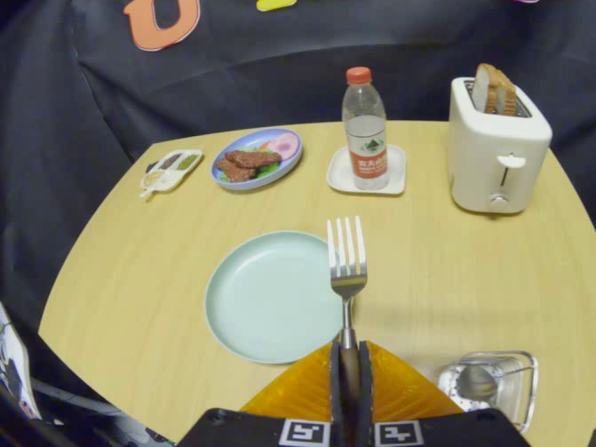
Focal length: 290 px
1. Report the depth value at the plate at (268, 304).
0.380 meters
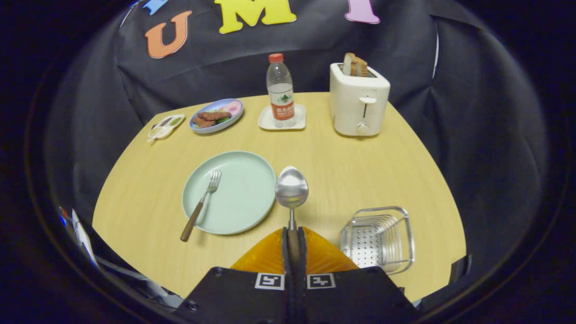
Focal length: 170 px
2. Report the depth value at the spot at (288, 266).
0.077 meters
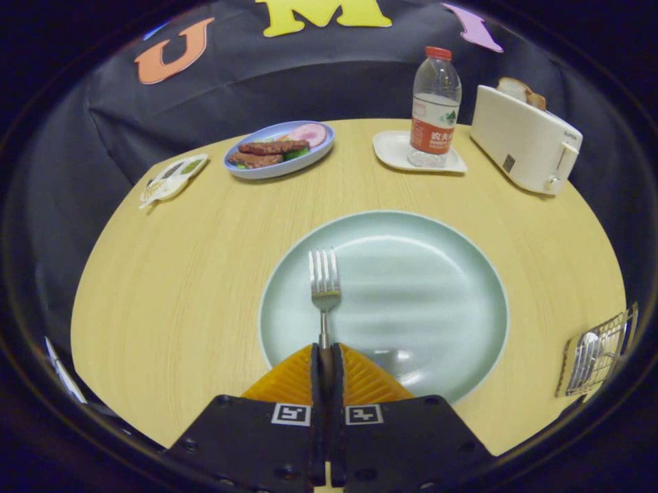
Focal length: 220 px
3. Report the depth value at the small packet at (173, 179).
0.366 meters
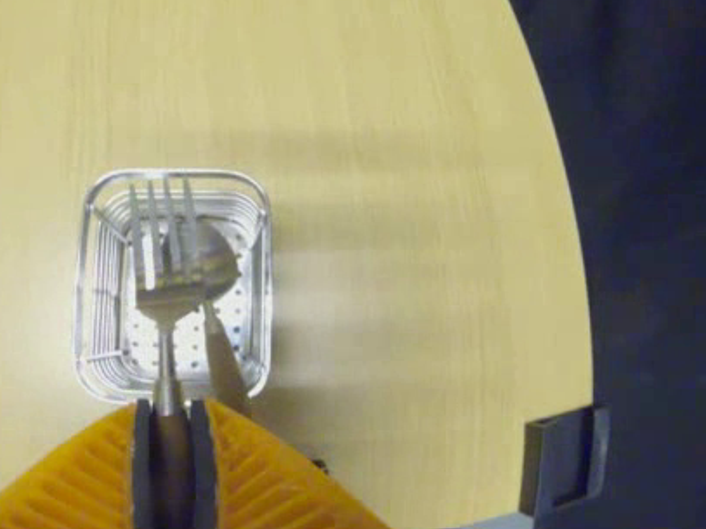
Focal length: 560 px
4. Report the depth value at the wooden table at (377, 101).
0.355 meters
